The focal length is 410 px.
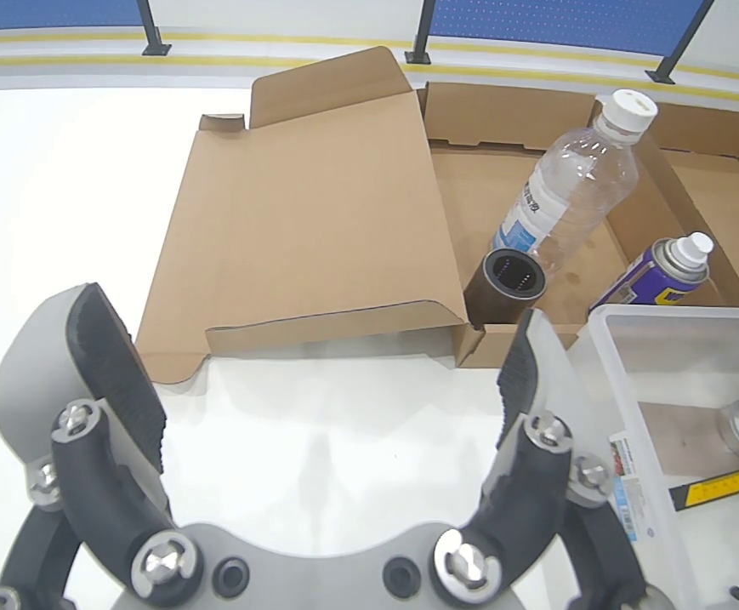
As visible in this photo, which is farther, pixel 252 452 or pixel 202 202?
pixel 202 202

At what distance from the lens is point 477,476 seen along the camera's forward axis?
314mm

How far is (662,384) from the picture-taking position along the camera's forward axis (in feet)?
1.23

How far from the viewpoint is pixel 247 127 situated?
0.49 metres

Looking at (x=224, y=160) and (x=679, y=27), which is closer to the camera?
(x=224, y=160)

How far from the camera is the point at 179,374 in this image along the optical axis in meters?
0.30

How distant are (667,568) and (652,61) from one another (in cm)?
309.8

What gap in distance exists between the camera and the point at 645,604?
0.07 m

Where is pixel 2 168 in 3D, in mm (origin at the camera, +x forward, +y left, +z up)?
(415, 437, 163)

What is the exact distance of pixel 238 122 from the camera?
0.47 meters

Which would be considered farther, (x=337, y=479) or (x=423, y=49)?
(x=423, y=49)

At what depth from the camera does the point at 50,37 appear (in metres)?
1.99

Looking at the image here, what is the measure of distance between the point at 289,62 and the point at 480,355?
2.28 meters

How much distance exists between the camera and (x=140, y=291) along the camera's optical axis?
35.4 centimetres

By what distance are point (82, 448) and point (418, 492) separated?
27.0cm

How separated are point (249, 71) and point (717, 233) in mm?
2215

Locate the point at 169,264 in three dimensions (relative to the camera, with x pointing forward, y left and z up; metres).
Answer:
(0.369, 0.191, 0.039)
